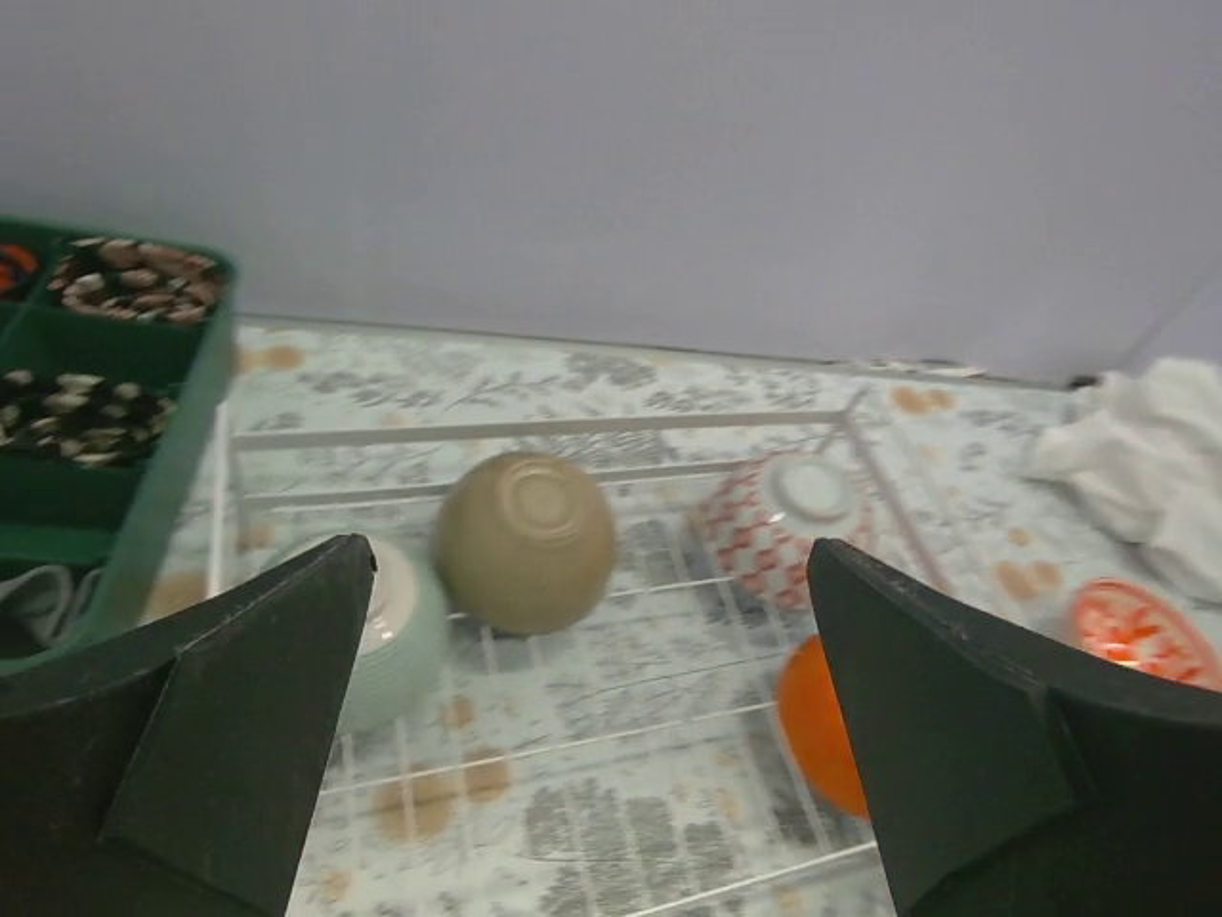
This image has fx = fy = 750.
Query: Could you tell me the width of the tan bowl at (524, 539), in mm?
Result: 104 mm
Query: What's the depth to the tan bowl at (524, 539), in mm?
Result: 399 mm
